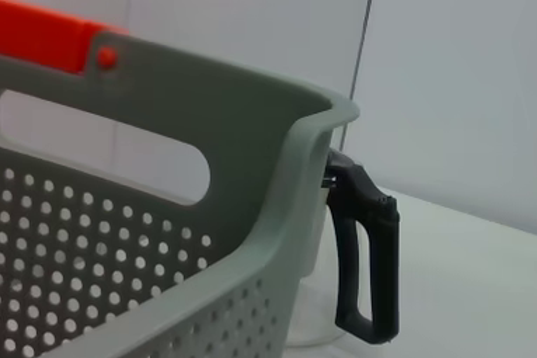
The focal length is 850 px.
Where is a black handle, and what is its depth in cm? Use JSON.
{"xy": [356, 200], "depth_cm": 50.2}
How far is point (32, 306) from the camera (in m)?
0.390
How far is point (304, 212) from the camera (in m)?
0.279
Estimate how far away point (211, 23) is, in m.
0.657
